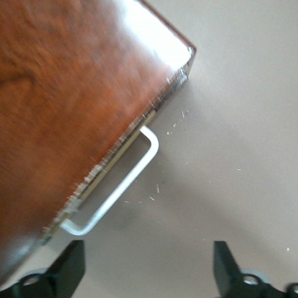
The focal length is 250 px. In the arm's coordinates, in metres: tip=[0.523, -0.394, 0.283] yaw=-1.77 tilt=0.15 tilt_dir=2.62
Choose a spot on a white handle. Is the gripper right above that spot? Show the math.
White handle: pixel (123, 187)
Going straight down, the gripper lands at: (166, 154)
Error right in the picture ≈ -0.055 m
Error up in the picture ≈ -0.018 m
Picture right, in the arm's axes = (cos(yaw), sin(yaw)) = (cos(-1.77), sin(-1.77)) = (-0.198, -0.980)
Picture up, in the arm's axes = (-sin(yaw), cos(yaw)) = (0.980, -0.198)
Move = error right · picture right + error up · picture up = -0.055 · (-0.198, -0.980) + (-0.018) · (0.980, -0.198) = (-0.007, 0.057) m
Target = tip + move = (0.523, -0.394) + (-0.007, 0.057) = (0.516, -0.337) m
Distance to move = √((-0.007)² + 0.057²) = 0.057 m
Lined up (within 0.02 m)? 0.057 ≥ 0.02, so no
